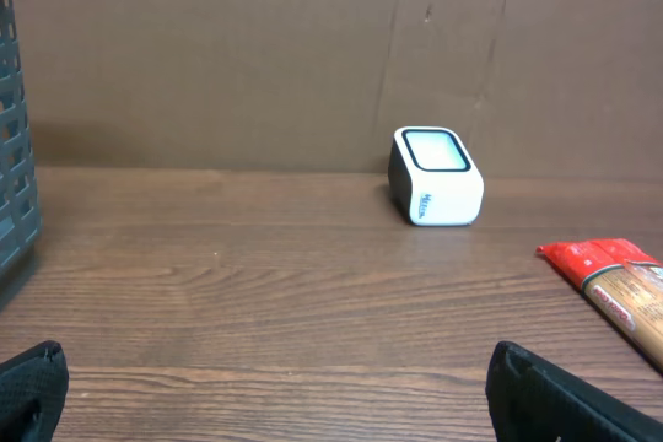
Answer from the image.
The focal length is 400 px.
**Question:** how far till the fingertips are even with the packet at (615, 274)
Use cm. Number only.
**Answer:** 23.5

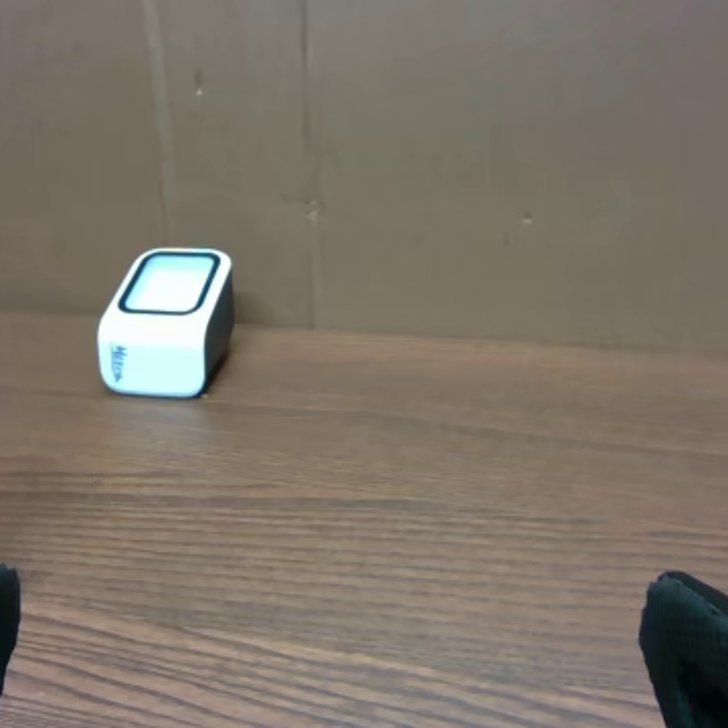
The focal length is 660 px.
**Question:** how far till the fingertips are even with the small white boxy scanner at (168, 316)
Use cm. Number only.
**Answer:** 41.4

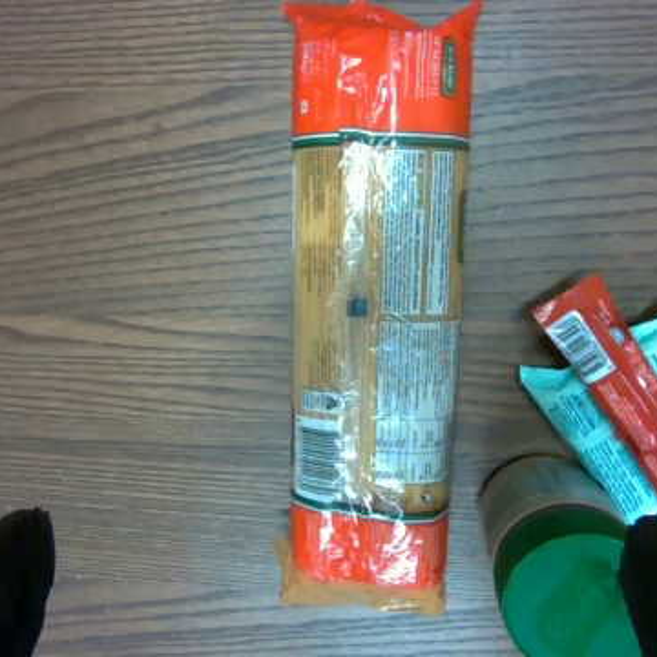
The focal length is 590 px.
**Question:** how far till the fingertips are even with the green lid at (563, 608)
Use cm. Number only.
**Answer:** 9.6

